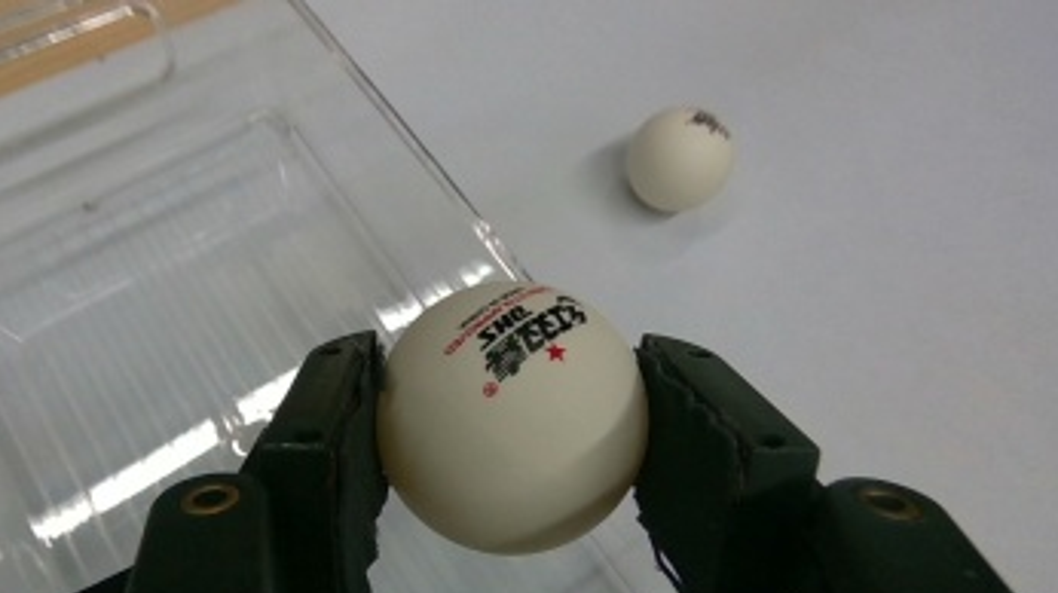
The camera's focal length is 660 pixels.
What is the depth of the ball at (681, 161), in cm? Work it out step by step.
True span ≈ 3.8 cm
Edges: (643, 123), (715, 195)
Span in the image = √((715 - 643)² + (195 - 123)²) = 102 px
Distance from the camera = focal length · true span / span in the image = 660 · 3.8 / 102 = 24.6 cm
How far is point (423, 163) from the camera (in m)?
0.272
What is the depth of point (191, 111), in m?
0.270
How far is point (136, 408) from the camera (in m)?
0.227
